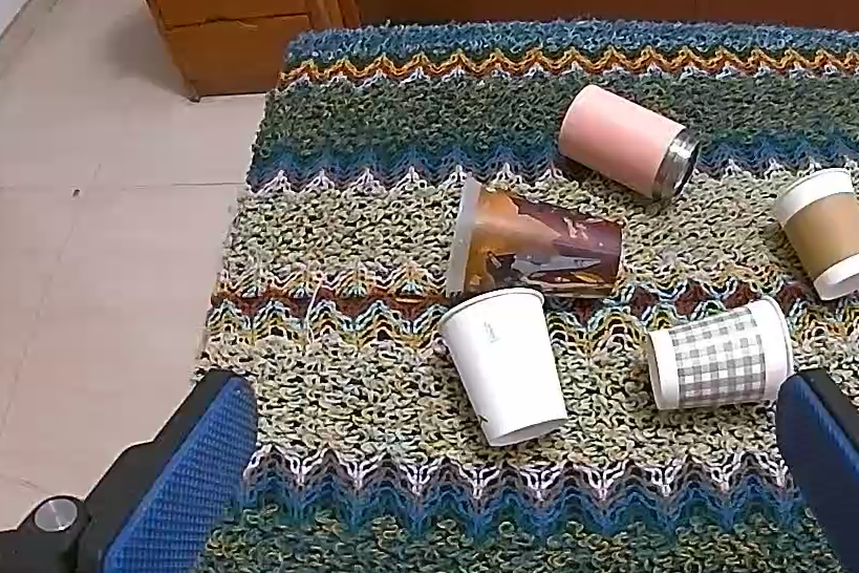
Question: If you pull the pink steel tumbler located at [626, 141] toward the centre of the photo, on which side of it are you, left or right?
Answer: left

Question: Suppose the brown printed cup located at [535, 246] is moved to where the grey checked cup located at [721, 356] now sits. Which way does it go in the image, left or right?
Answer: right

Question: If the brown printed cup located at [535, 246] shifted slightly right in the frame, would the horizontal distance between the brown printed cup located at [535, 246] and the brown-sleeved paper cup located at [825, 233] shrink?
Answer: yes

Question: Does the grey checked cup located at [721, 356] appear somewhere other than right of the photo's centre?
Answer: no

Question: Which horizontal direction in the camera image points from the brown-sleeved paper cup located at [825, 233] toward the white paper cup located at [506, 364]: left or right?
Answer: left

